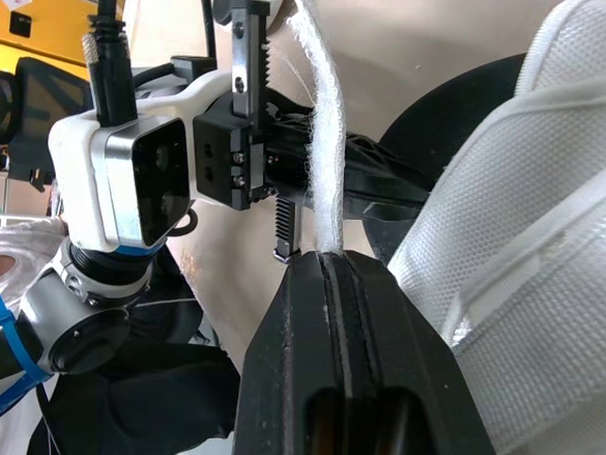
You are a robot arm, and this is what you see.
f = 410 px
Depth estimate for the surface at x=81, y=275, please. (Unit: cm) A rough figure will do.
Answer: 27 centimetres
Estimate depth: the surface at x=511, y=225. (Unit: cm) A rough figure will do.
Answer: 11 centimetres
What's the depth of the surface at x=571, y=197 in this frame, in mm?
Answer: 93 millimetres
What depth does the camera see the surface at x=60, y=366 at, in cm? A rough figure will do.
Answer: 28 centimetres
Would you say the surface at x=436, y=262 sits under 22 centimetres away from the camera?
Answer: Yes
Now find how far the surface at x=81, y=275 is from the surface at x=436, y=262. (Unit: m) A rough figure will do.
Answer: 0.24 metres
